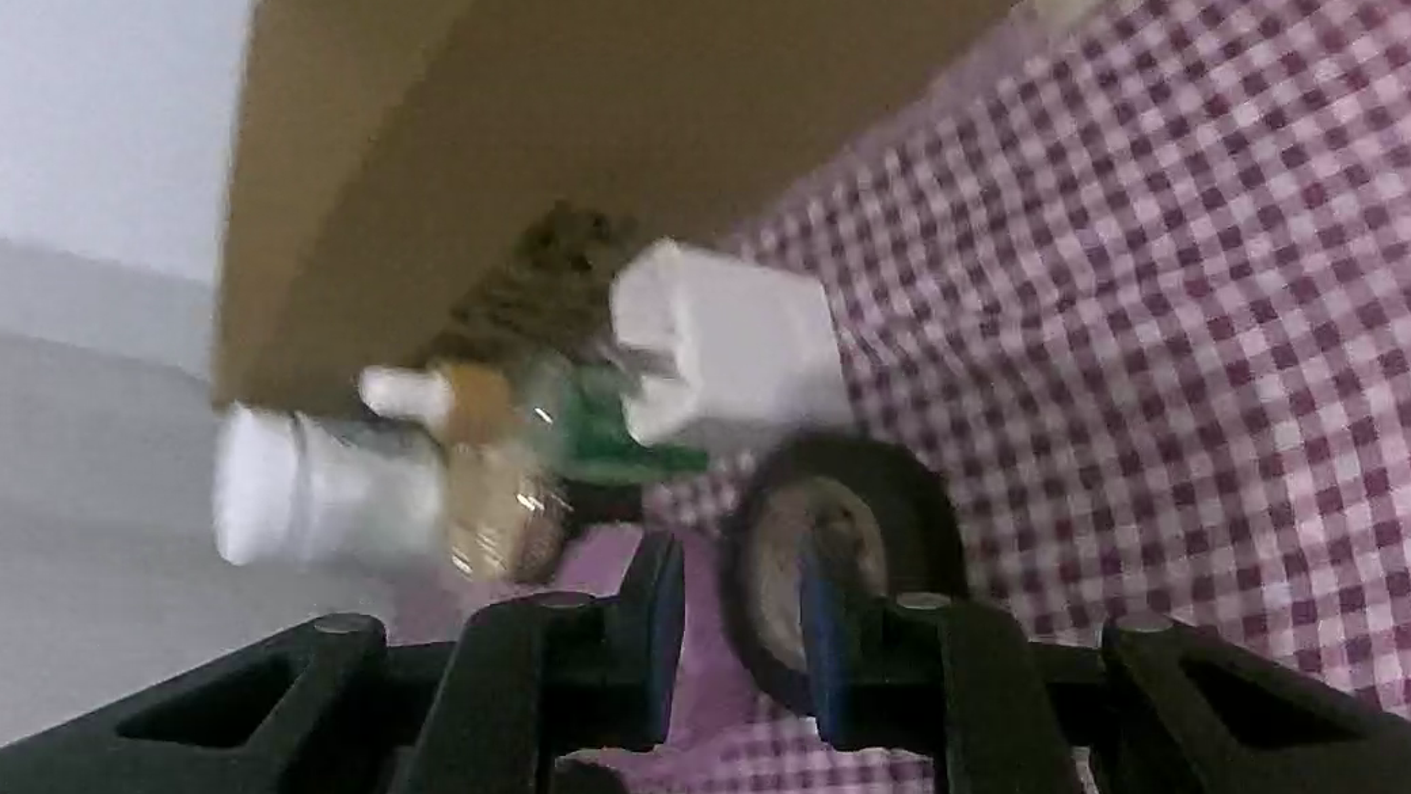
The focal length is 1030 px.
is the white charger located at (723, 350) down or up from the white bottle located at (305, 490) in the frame Up.
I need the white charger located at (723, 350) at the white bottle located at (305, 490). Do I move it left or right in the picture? Left.
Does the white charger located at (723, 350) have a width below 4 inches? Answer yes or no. Yes.
